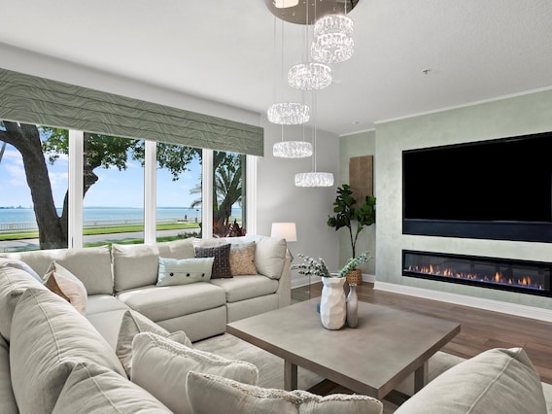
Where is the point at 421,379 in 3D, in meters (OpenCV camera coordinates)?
(0.90, 1.07, 2.02)

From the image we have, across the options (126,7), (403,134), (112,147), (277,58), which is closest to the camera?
(126,7)

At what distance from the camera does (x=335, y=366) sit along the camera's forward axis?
5.45 ft

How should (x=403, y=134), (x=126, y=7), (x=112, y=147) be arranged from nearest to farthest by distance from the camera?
1. (x=126, y=7)
2. (x=112, y=147)
3. (x=403, y=134)

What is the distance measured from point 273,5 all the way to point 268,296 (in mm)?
2735

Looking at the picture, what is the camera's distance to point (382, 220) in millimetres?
5038

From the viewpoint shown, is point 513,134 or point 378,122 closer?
point 513,134

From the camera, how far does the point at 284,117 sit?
8.11ft

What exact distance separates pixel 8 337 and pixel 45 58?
2.81 m

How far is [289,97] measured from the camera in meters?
4.01

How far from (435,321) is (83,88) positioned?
3.67 metres

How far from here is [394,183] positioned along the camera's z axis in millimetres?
4889

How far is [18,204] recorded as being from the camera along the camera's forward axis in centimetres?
315

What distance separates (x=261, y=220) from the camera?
4839 millimetres

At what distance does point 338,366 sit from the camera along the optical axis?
5.45 feet

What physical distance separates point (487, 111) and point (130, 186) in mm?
4357

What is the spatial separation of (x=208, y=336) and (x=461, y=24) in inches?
131

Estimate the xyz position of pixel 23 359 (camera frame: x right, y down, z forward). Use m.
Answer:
(-0.69, 0.42, 0.93)

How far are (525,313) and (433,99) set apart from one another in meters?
2.73

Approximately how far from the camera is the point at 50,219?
329cm

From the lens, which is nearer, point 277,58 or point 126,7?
point 126,7

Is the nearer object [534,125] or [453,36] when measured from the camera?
[453,36]

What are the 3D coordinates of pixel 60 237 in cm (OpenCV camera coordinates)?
(-211, 30, 333)
